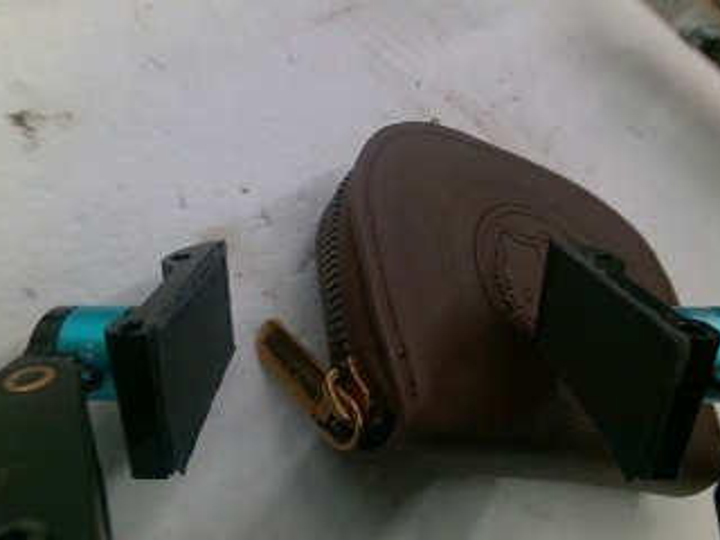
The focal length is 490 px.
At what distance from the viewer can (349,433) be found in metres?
0.088

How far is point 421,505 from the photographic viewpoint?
10.6 cm

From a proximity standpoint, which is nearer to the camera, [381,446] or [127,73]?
[381,446]

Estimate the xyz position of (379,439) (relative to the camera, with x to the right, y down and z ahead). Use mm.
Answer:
(3, 30, 86)

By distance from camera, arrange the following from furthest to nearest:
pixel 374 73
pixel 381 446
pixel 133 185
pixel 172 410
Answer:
pixel 374 73 > pixel 133 185 > pixel 381 446 > pixel 172 410

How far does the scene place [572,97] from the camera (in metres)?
0.256

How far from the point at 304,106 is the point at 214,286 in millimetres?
91

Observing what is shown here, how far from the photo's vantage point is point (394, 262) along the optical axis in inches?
3.96

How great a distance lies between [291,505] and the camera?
0.094 m

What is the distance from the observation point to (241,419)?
9.8cm

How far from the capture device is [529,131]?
8.47 inches

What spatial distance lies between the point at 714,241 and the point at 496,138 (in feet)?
0.438

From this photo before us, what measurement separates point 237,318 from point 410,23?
169 mm

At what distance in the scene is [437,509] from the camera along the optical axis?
107 millimetres

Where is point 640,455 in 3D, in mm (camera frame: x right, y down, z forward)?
(40, 27, 71)

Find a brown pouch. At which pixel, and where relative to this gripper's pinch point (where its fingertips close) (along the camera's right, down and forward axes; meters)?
(462,304), offset (0.016, 0.000, -0.010)

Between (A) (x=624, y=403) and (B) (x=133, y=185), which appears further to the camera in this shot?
(B) (x=133, y=185)

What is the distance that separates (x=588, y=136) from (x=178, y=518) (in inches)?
9.36
